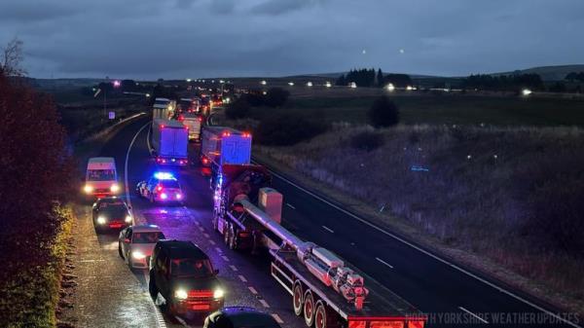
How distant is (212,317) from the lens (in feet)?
46.6

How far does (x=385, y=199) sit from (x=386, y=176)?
1212cm

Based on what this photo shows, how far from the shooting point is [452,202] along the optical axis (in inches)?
1718

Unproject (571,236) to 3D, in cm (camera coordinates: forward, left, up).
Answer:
(2911, -1266, -326)

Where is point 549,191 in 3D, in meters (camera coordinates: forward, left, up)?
(34.34, -13.74, -1.45)

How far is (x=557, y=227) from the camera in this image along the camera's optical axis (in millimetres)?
29672

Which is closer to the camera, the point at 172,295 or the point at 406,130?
the point at 172,295

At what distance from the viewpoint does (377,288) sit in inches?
643

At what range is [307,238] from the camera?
1192 inches

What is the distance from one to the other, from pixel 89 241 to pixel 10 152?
13030 mm

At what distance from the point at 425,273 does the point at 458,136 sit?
4109 cm

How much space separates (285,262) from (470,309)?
609 centimetres

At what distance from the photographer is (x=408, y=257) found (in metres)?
27.6

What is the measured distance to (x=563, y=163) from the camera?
1693 inches

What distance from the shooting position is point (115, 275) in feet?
73.2

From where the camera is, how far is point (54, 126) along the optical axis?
25906 mm

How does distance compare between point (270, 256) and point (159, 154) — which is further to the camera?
point (159, 154)

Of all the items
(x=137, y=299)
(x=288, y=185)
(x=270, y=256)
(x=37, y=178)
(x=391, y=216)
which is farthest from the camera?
(x=288, y=185)

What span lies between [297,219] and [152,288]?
1664cm

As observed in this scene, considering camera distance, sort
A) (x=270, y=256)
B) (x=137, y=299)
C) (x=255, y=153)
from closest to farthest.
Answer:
(x=137, y=299) < (x=270, y=256) < (x=255, y=153)

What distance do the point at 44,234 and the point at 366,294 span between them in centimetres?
788

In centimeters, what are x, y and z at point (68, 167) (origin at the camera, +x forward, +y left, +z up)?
(2197, 763, -13)

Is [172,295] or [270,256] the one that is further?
[270,256]
